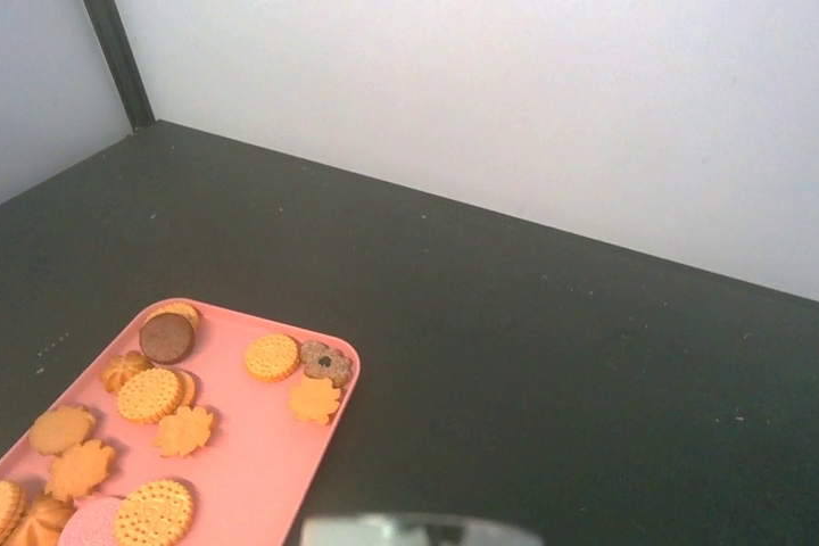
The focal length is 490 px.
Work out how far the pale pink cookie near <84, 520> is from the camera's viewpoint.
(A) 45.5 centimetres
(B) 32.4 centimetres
(B)
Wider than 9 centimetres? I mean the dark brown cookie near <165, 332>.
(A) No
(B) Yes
(A)
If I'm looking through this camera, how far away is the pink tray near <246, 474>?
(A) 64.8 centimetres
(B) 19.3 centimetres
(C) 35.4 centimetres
(C)
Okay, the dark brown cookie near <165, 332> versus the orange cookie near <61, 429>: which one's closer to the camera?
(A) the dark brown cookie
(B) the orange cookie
(B)
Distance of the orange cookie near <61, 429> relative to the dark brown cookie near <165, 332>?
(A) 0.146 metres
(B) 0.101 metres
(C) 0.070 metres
(B)
